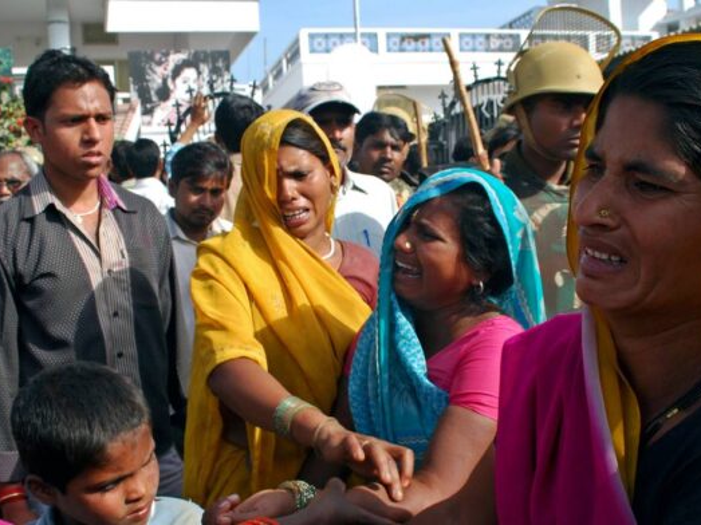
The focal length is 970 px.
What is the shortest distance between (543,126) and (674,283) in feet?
7.17

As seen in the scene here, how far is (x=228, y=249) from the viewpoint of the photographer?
9.60ft

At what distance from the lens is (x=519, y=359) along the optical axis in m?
1.83

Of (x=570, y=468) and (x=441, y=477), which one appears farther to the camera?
(x=441, y=477)

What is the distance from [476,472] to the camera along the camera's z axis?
1943mm

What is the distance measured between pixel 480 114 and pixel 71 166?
6.54 meters

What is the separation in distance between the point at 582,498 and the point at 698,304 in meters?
0.37

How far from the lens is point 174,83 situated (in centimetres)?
1211

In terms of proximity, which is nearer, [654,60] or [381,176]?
[654,60]

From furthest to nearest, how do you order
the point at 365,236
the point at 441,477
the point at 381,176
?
the point at 381,176, the point at 365,236, the point at 441,477

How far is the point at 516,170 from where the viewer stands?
3.66 meters

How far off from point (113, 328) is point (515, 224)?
1.36 m

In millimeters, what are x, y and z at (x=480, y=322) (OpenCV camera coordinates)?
(329, 151, 2450)

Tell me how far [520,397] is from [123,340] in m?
1.71

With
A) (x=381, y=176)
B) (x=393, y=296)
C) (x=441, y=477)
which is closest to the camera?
(x=441, y=477)

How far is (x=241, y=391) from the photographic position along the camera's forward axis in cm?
258

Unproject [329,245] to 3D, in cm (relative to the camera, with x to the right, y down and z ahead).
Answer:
(-7, -5, 319)

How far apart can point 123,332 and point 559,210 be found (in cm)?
157

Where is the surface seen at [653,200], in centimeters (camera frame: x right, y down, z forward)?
(47, -10, 149)

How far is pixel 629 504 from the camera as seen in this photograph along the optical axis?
1490 mm

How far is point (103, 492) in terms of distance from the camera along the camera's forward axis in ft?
7.67

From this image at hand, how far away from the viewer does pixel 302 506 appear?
87.3 inches

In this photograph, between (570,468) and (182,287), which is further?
(182,287)
